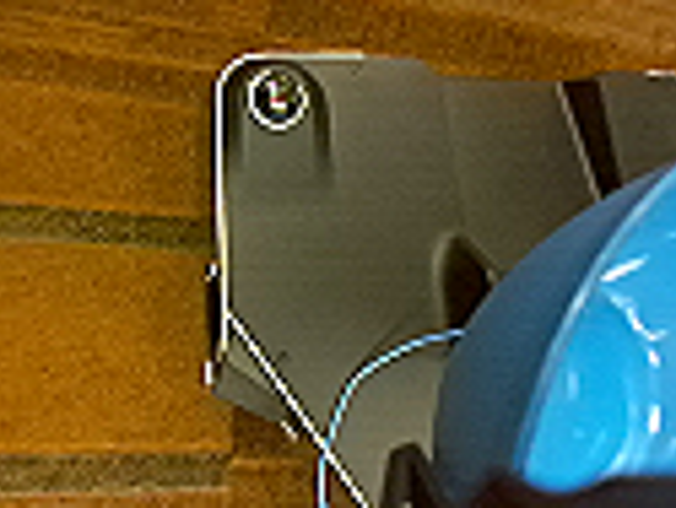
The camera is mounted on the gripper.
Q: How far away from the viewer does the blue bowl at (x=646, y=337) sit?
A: About 0.166 meters.
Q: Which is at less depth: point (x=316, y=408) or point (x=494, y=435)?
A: Point (x=494, y=435).
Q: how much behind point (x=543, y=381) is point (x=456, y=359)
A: About 0.049 meters.
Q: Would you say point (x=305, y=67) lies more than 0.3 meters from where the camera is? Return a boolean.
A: True
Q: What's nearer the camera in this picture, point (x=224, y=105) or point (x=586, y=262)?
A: Point (x=586, y=262).
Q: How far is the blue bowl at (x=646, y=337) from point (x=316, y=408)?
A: About 0.264 meters.
